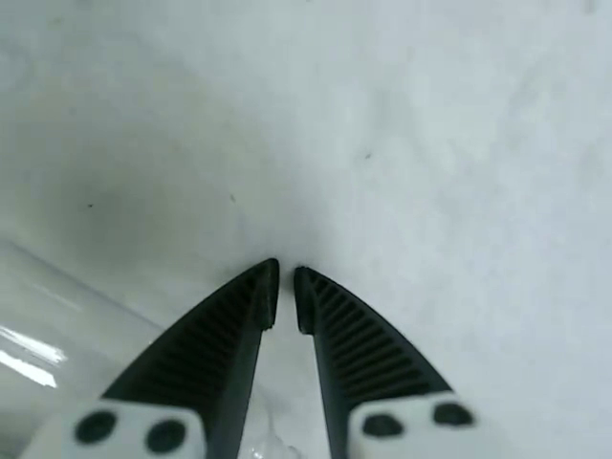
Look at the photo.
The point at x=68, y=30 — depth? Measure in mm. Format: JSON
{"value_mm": 115}

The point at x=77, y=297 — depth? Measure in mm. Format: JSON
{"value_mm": 146}

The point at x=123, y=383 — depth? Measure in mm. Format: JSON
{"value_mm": 86}

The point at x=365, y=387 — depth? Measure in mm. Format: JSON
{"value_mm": 89}

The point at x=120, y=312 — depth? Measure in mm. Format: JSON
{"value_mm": 149}

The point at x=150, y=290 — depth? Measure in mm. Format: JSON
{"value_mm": 147}

